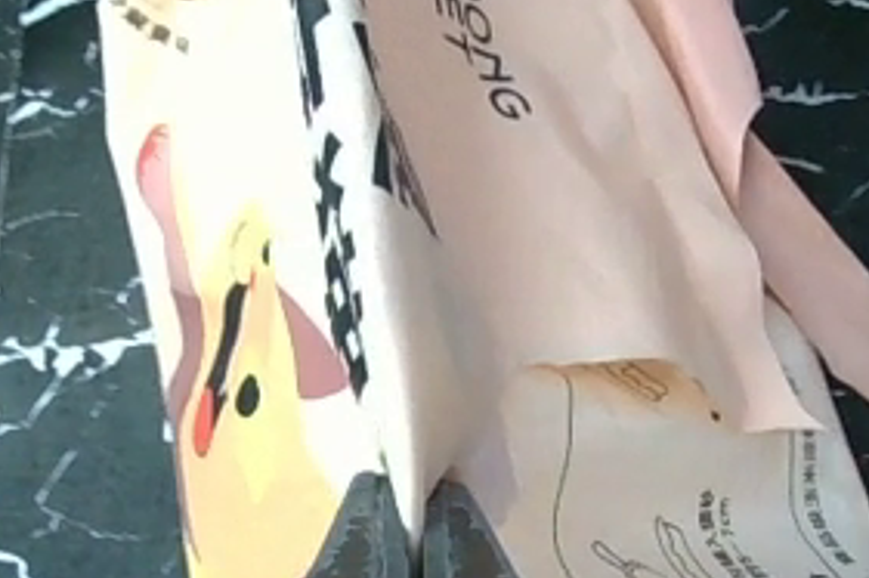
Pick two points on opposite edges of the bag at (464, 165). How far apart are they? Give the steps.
Actual span ≈ 12.0 cm
Edge pixels: (132, 226), (752, 113)
Span in pixels = √((752 - 132)² + (226 - 113)²) = 630 px
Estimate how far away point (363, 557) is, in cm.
11.6
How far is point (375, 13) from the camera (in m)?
0.179
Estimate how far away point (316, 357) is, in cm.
17.0
